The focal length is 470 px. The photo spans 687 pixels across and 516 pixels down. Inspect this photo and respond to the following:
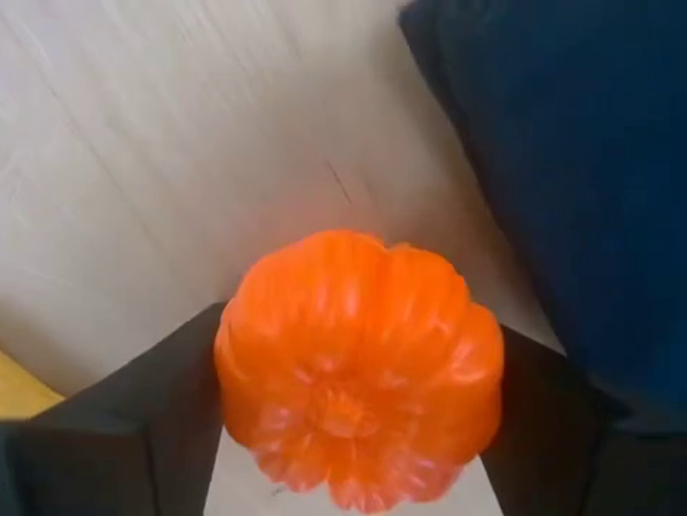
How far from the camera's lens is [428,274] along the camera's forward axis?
0.248 ft

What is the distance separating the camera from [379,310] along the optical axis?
0.238 ft

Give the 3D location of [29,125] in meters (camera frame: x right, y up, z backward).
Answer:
(-0.069, 0.029, -0.095)

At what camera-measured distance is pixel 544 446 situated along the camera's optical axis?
0.246ft

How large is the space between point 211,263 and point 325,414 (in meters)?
0.048

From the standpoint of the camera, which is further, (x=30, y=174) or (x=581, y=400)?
(x=30, y=174)

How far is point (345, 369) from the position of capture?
2.86 inches

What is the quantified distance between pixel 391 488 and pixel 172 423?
40 millimetres

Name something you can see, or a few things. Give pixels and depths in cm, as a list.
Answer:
- flat dark blue rectangle [620,187]: 8.6 cm
- orange ball [357,364]: 7.3 cm

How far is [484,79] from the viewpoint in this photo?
82 millimetres

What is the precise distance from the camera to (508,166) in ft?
0.287

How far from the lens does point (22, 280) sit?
0.101 meters

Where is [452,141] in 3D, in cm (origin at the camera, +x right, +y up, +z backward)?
(2.4, 2.6, -10.4)

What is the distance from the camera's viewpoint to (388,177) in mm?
105

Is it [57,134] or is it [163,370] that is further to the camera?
[57,134]

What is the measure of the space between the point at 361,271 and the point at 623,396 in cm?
4.1

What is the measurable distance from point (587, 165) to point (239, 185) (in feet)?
0.224
